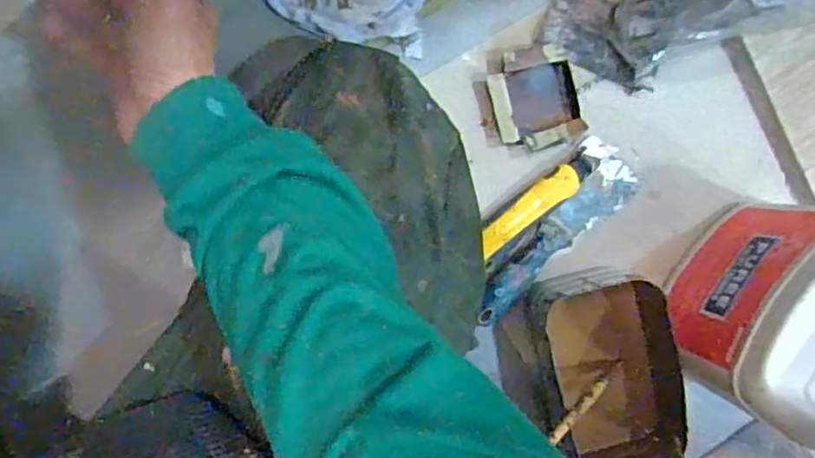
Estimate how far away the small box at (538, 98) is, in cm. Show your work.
Edge pixels: (514, 49), (542, 149)
True span ≈ 9.7 cm
Span in the image = √((542 - 514)² + (149 - 49)²) = 104 px
Focal length ≈ 670 px
Distance from the camera = focal length · true span / span in the image = 670 · 9.7 / 104 = 62.5 cm
